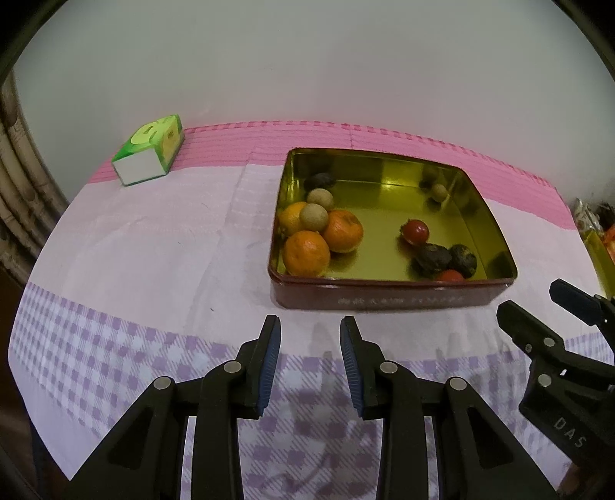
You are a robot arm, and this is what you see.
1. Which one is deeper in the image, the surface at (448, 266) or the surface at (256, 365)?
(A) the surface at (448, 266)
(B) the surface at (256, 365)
(A) the surface at (448, 266)
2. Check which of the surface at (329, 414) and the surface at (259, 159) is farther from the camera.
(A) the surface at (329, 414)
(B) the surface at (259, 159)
(B) the surface at (259, 159)
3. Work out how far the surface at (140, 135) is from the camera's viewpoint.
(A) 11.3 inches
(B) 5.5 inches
(A) 11.3 inches
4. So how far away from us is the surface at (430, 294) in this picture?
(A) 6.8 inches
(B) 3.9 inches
(A) 6.8 inches
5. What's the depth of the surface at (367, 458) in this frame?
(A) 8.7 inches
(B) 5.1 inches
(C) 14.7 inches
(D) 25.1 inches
(B) 5.1 inches
